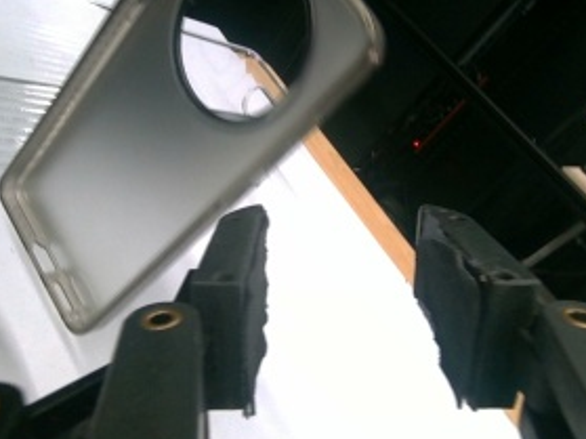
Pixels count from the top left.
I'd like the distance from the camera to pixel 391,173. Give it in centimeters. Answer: The camera is 203.3 cm from pixel 391,173.
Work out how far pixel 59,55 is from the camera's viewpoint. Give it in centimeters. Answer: Around 34.7 cm.
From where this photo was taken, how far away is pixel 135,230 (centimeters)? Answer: Around 17.7 cm.
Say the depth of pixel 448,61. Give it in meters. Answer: The camera is 1.103 m from pixel 448,61.
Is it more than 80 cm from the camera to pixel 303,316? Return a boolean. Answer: False
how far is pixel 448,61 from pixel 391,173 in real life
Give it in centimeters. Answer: 94.9 cm
